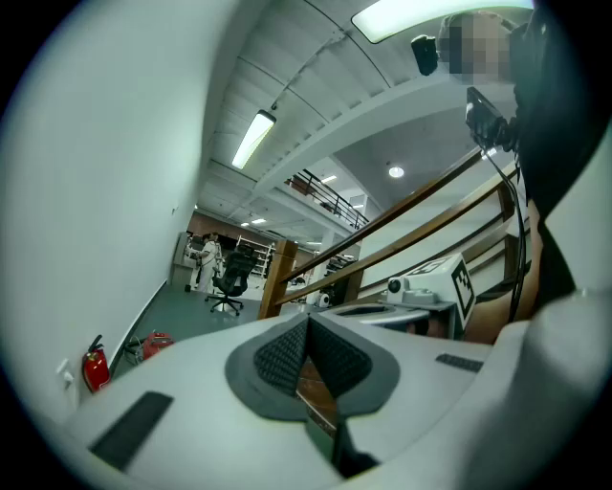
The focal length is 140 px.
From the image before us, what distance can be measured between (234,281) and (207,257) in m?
1.02

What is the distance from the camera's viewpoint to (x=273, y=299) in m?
1.28

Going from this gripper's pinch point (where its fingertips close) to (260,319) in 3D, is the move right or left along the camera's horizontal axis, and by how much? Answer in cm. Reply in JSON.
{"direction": "left", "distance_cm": 44.6}

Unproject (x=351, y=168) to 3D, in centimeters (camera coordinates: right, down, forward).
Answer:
(158.6, -259.4, 454.3)

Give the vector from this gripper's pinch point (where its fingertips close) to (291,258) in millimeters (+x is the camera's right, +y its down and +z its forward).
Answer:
(-146, 92, 1268)

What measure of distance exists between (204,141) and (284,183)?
202.3 cm

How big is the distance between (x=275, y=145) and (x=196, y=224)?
201.85 inches

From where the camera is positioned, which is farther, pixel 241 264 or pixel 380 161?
pixel 380 161

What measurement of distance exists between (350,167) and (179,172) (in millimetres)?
4807

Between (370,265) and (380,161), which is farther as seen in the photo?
(380,161)

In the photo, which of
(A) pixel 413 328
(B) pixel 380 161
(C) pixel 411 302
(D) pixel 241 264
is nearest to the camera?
(A) pixel 413 328

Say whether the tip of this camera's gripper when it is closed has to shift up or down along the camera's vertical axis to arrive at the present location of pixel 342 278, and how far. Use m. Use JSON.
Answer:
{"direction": "down", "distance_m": 0.159}

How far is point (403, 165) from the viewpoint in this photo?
3.63 metres

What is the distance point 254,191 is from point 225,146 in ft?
3.98

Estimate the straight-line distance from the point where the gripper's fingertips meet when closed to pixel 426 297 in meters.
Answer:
0.12

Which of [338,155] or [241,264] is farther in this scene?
[338,155]

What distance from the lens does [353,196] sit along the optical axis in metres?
6.25

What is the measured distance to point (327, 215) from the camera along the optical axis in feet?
13.74

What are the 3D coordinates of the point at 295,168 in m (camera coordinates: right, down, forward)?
(-0.155, -1.111, 1.993)

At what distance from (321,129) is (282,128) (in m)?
0.52

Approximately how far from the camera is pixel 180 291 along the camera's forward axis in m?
2.06

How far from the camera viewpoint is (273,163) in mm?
2275

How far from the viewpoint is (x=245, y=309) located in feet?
8.06

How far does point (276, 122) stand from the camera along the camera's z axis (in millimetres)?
1442

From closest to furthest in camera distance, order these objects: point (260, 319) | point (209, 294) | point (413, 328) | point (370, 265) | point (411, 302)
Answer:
point (413, 328)
point (411, 302)
point (370, 265)
point (260, 319)
point (209, 294)

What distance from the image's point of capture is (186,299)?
1.93 meters

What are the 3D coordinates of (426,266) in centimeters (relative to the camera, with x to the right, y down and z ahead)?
(16.9, 3.2, 16.7)
